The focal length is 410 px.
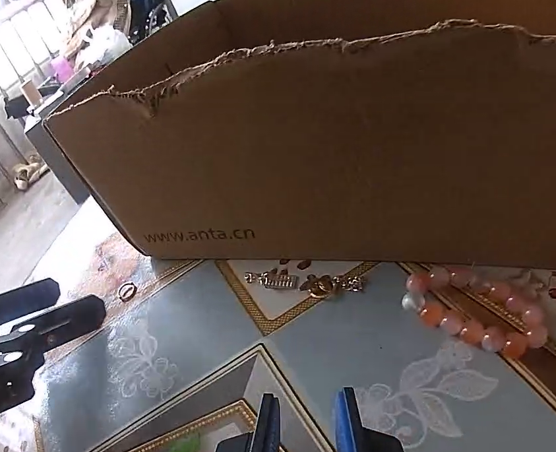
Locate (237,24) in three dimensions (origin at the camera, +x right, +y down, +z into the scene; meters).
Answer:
(-0.039, -0.188, 0.342)

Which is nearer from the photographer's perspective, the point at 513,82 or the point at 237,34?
the point at 513,82

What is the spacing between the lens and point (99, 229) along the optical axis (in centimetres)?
31.1

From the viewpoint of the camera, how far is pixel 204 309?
0.208 m

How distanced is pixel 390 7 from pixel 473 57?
0.226m

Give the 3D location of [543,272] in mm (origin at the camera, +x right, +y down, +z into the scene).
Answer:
(120, 16, 155)

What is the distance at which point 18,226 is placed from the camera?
1.740 m

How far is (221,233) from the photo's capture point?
0.213 meters

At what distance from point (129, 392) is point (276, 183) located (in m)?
0.125

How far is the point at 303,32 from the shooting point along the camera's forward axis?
1.089ft

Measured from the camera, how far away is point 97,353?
21.2cm

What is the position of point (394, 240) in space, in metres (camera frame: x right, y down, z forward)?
(0.052, 0.006, 0.177)

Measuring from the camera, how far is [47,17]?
2177mm

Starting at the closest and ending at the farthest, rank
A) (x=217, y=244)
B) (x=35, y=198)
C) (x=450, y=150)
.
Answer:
(x=450, y=150) → (x=217, y=244) → (x=35, y=198)

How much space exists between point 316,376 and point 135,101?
138 millimetres

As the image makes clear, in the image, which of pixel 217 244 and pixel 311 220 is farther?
pixel 217 244

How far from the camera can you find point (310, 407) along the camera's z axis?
0.485 feet

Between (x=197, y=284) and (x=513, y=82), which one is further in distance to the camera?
(x=197, y=284)

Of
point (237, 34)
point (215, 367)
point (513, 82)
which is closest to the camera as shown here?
point (513, 82)

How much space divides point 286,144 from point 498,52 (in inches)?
3.37

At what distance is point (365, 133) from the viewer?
14.2 centimetres

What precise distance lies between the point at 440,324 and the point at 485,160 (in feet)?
0.222

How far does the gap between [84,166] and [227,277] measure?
102mm
